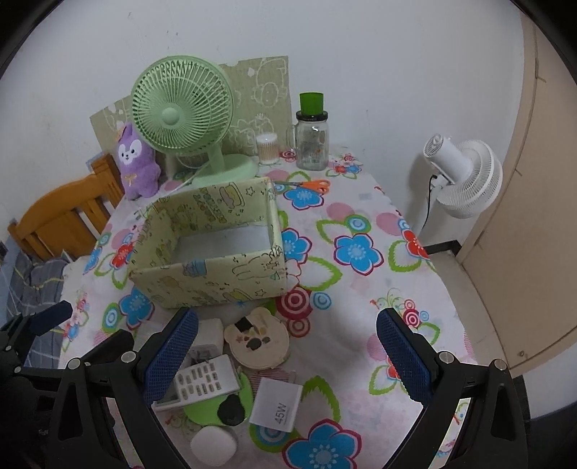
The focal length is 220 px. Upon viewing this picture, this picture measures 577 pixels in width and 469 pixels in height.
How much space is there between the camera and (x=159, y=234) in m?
0.32

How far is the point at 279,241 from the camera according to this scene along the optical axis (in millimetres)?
243

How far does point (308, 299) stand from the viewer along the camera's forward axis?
30.1 cm

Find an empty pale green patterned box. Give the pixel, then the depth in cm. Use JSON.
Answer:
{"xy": [212, 249], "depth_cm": 36.4}

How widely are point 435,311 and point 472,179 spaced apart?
0.51 meters

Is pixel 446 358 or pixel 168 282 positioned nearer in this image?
pixel 446 358

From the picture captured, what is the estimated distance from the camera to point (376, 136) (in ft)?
2.03

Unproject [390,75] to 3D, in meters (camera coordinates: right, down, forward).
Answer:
(0.309, -0.509, 0.460)

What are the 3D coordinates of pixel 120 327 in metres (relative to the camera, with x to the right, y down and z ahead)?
(-0.280, 0.135, 0.279)

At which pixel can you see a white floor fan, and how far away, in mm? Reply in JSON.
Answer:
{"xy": [463, 177], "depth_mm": 509}

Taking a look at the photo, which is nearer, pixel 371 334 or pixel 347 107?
pixel 371 334

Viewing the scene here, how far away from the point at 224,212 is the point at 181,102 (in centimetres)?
21.4

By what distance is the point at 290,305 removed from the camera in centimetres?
29.8

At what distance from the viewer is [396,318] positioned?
0.10m

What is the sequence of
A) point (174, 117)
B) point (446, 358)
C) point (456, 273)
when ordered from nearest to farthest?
point (446, 358) < point (174, 117) < point (456, 273)

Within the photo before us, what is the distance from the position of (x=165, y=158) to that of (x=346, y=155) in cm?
53.7

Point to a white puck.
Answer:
[213, 446]

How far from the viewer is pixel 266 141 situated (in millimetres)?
516

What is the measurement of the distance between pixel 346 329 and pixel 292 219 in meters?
0.22

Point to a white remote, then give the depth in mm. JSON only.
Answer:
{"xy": [201, 381], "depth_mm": 205}

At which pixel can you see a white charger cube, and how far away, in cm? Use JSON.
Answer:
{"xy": [208, 334], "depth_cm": 24.6}

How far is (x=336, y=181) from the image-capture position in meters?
0.49

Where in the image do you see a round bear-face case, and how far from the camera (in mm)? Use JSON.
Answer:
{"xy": [256, 341], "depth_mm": 258}
